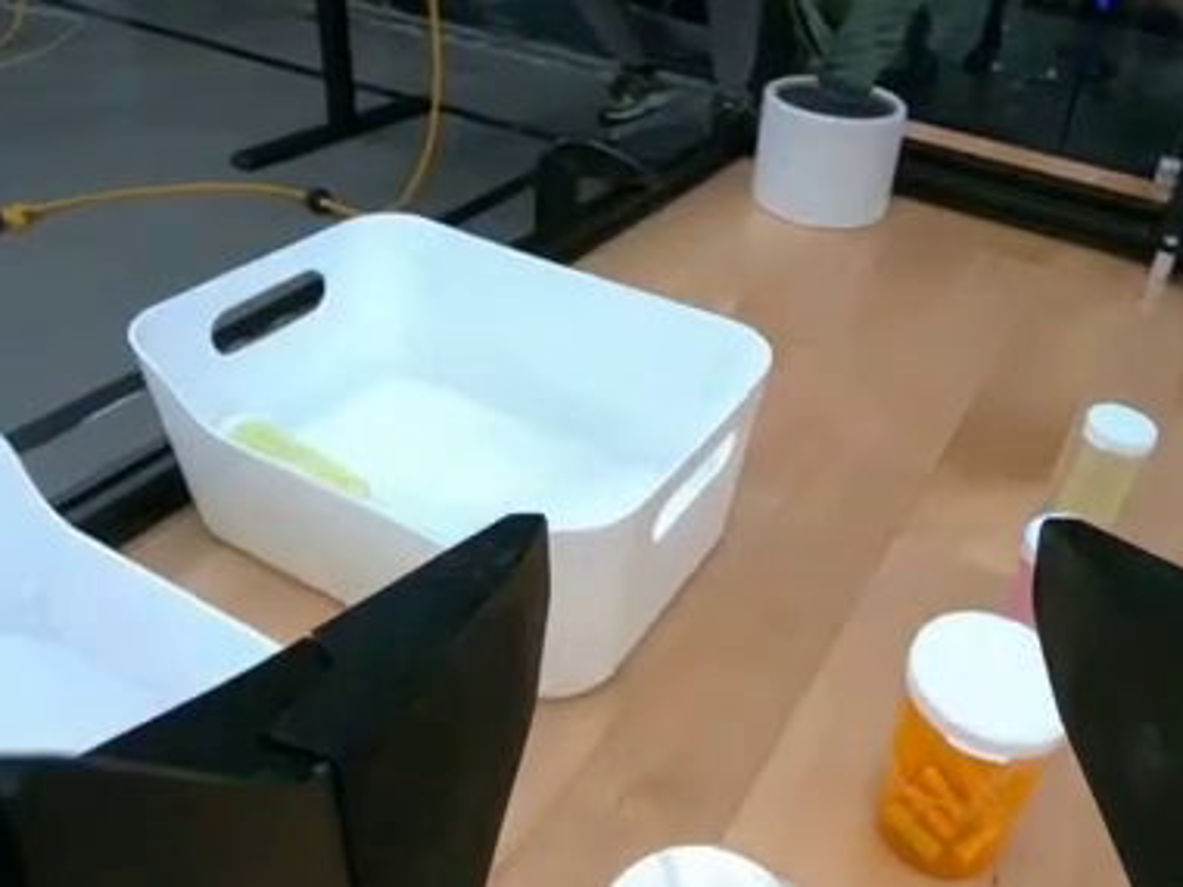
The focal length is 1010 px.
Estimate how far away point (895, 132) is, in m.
0.642
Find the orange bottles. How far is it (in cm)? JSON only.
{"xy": [972, 742], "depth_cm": 25.0}
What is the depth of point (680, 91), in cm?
299.2
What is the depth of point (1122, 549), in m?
0.094
